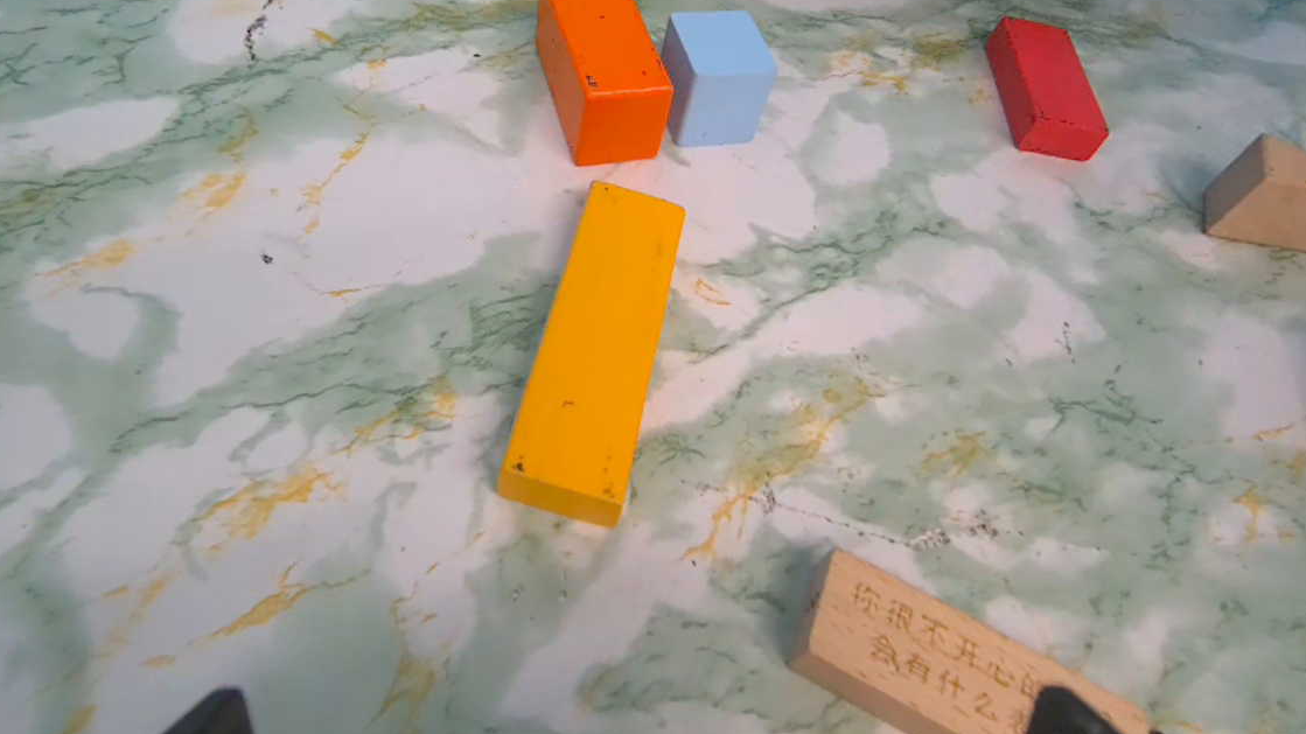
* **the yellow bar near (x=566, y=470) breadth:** 3 centimeters
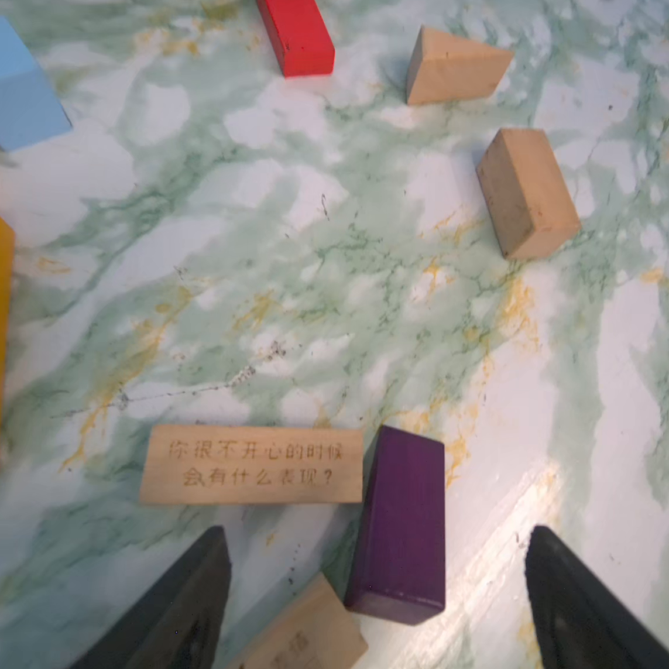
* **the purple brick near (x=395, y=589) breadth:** 3 centimeters
